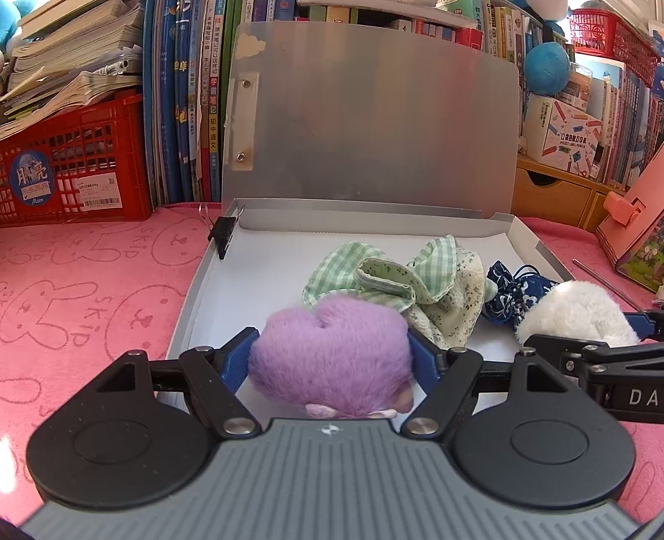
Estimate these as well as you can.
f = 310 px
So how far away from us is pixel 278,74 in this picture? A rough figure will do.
Approx. 26 centimetres.
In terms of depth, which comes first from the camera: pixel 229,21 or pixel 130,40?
Pixel 130,40.
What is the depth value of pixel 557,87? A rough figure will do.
Approx. 28 centimetres.
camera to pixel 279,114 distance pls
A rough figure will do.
Approx. 27 centimetres.
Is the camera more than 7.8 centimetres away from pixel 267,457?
No.
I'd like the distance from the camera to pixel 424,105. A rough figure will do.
Approx. 28 centimetres.
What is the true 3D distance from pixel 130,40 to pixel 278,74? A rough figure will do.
Approx. 16 centimetres.
